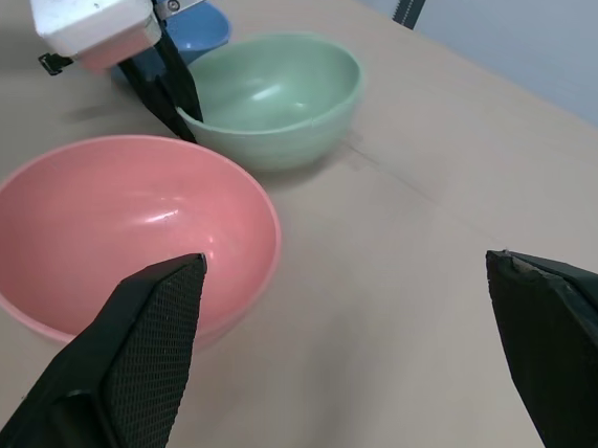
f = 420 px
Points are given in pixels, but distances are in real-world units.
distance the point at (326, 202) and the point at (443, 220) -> ~10.9 centimeters.
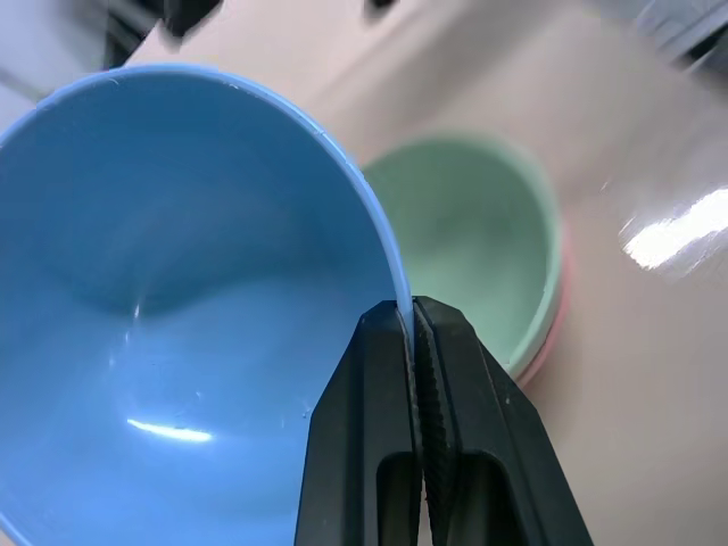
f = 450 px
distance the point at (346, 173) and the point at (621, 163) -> ~21.7 centimeters.
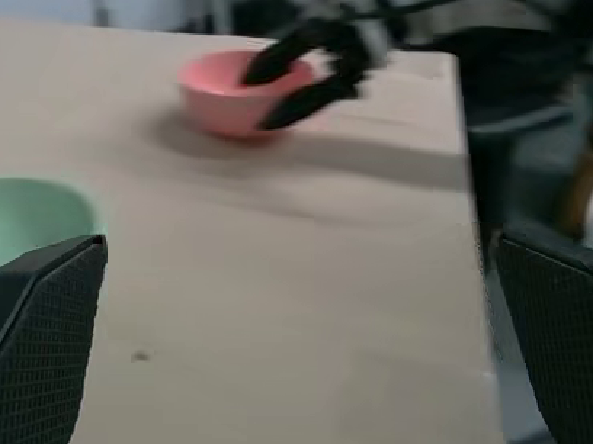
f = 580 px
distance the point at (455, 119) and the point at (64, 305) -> ~55.7 centimeters.
